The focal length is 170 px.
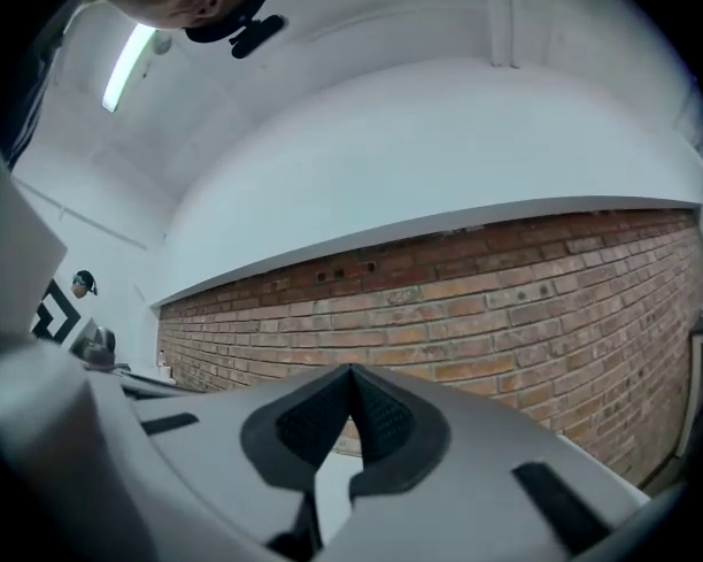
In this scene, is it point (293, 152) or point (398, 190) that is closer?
point (398, 190)

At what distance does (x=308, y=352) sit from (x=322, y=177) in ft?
2.192

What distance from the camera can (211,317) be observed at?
0.895m

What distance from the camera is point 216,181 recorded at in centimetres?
121.9

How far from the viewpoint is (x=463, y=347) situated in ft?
1.395

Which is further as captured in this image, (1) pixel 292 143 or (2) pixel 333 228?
(1) pixel 292 143

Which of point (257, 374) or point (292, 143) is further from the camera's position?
point (292, 143)

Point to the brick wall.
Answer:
[531,308]

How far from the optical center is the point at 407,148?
51.5 cm

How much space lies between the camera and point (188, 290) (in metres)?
0.881

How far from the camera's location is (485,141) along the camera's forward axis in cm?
41.5

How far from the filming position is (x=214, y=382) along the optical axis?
0.750m

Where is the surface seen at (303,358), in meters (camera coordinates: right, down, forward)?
(-0.174, 0.282, 0.594)

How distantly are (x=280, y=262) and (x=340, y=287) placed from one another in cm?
25.6

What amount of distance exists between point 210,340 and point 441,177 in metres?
1.360

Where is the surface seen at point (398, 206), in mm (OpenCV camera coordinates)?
(132, -212, 462)

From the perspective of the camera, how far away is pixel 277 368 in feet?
2.044

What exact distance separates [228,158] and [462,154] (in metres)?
2.025
